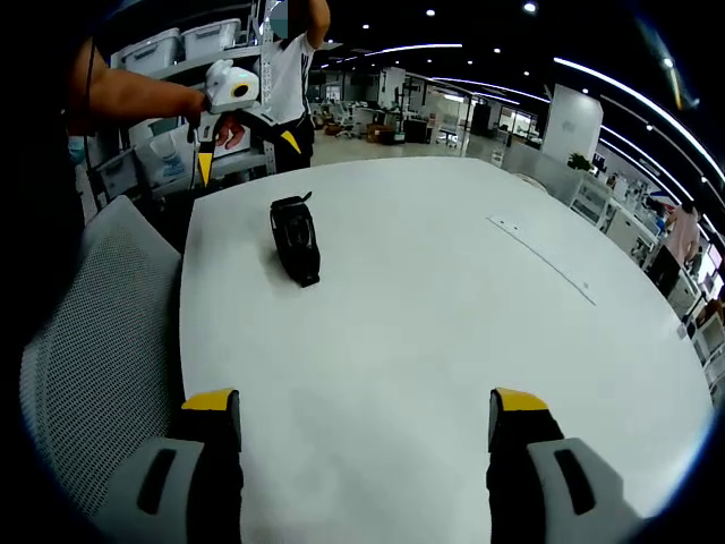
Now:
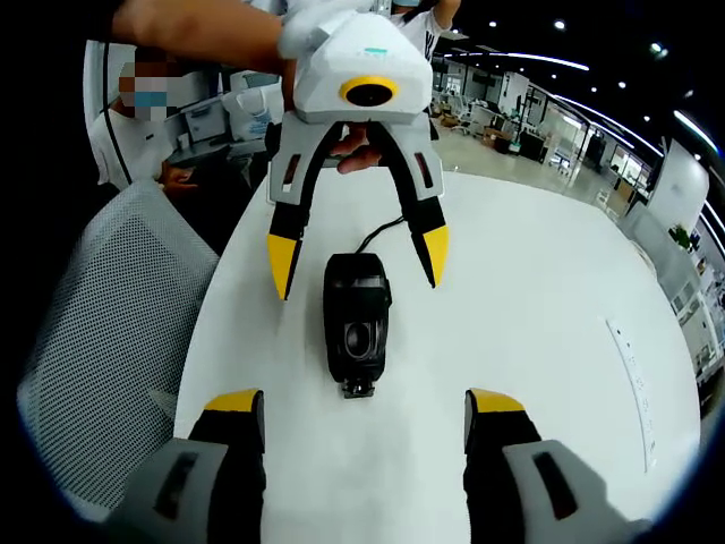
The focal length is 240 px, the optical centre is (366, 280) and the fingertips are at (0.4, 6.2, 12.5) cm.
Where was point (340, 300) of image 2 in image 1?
[285, 215]
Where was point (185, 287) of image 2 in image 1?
[161, 289]
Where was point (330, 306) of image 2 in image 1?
[279, 222]
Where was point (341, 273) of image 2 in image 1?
[280, 203]
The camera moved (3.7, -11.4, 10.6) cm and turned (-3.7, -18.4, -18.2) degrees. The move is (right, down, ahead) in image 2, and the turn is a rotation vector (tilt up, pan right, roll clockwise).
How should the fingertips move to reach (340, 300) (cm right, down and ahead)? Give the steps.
Match in image 1: (285, 215)
Lens distortion: too large to triangulate
Depth ≈ 15.5 cm
Right of the camera = (x - centre x) * depth / focal length = (340 - 366) * 15.5 / 240 = -1.7 cm
Down from the camera = (y - centre y) * depth / focal length = (300 - 280) * 15.5 / 240 = 1.3 cm
From the fingertips = (right, down, depth) - fingertips = (-1.7, 1.3, 15.5) - (0.4, 6.2, 12.5) = (-2.1, -4.9, 3.0) cm
Between the fingers? no
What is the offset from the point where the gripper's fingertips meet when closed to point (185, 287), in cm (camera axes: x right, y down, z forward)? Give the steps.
Match in image 1: (161, 289)
Lens distortion: too large to triangulate
Depth ≈ 23.6 cm
Right of the camera ≈ -22.4 cm
Down from the camera ≈ 0.8 cm
From the fingertips = (right, down, depth) - fingertips = (-22.4, 0.8, 23.6) - (0.4, 6.2, 12.5) = (-22.8, -5.4, 11.1) cm
Between the fingers? no
